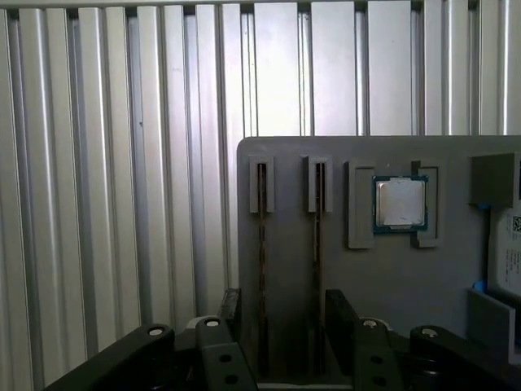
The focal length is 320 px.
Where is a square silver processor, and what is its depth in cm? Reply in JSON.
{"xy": [400, 205], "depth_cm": 20.8}
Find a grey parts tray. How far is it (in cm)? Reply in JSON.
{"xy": [408, 280], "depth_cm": 22.3}
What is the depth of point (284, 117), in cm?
22.2
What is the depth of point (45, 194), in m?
0.223
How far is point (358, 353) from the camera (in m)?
0.088
